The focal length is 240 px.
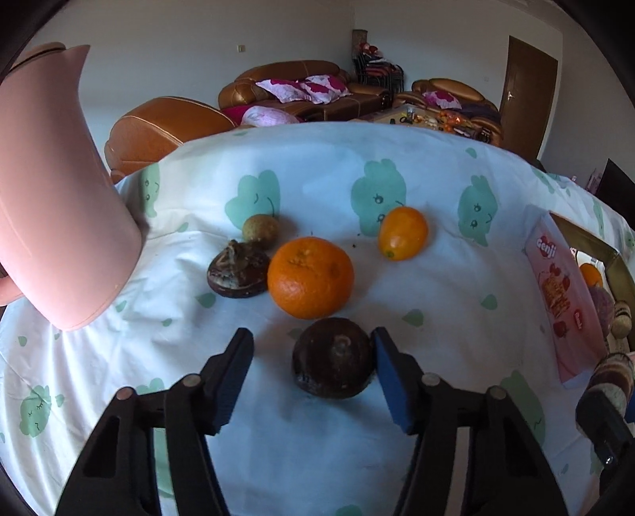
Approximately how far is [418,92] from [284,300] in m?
3.913

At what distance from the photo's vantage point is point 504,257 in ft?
0.531

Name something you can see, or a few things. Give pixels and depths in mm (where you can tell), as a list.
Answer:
- small greenish-brown fruit (261, 228): 161 mm
- yellow-orange kumquat (403, 233): 146 mm
- dark brown water chestnut (332, 357)
- pink kettle (56, 222)
- white cloth (397, 167): 163 mm

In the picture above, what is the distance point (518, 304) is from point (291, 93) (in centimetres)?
225.8

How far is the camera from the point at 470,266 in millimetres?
154

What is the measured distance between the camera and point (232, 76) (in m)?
1.771

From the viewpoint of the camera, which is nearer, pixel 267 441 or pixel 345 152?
pixel 267 441

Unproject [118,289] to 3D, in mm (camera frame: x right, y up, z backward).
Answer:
(-155, -15, -151)

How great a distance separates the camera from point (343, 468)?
0.271ft

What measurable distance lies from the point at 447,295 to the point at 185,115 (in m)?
1.074

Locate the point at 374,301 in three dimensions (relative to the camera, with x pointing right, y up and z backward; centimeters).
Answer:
(3.8, -1.8, -14.2)

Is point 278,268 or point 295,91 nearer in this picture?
point 278,268

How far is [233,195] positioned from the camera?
17.8cm

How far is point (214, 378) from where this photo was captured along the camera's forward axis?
0.246ft

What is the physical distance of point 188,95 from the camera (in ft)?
5.105

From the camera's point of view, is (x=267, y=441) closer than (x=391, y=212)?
Yes

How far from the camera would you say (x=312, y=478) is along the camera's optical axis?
8.0 cm

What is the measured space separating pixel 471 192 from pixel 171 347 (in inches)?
9.75
